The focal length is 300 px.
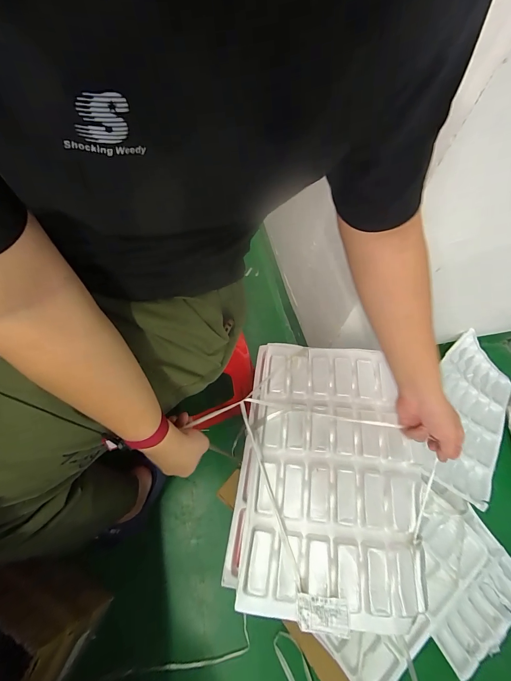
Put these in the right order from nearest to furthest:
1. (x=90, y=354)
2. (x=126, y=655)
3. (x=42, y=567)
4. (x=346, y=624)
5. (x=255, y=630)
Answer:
(x=90, y=354), (x=346, y=624), (x=42, y=567), (x=255, y=630), (x=126, y=655)

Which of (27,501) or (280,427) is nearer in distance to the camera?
(27,501)

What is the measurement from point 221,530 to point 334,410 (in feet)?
1.78

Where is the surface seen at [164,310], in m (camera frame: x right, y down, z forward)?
(-0.121, -0.040, 0.401)

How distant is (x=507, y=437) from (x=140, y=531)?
4.358 feet

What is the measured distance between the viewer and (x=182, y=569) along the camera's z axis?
2.615 feet

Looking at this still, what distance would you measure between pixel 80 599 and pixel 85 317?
720mm

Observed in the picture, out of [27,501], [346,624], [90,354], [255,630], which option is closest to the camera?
[90,354]

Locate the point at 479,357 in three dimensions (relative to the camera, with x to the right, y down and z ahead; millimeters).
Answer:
(775, 59, 1049)

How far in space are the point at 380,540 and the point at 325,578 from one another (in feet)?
0.35

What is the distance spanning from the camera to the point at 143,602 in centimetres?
101.9

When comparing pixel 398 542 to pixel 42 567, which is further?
pixel 42 567

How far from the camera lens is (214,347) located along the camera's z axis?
17.97 inches

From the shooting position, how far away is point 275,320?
3.942ft

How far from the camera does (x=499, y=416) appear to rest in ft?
3.30

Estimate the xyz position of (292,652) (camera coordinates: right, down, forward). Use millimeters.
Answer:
(90, 752, 731)

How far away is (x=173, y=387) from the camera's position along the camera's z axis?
45.1cm

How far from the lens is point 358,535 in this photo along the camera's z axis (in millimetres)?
495

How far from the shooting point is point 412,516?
525mm

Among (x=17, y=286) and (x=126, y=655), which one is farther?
(x=126, y=655)

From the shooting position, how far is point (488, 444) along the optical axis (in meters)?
0.96

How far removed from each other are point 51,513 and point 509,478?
1.29 metres

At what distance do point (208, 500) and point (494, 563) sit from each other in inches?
31.93
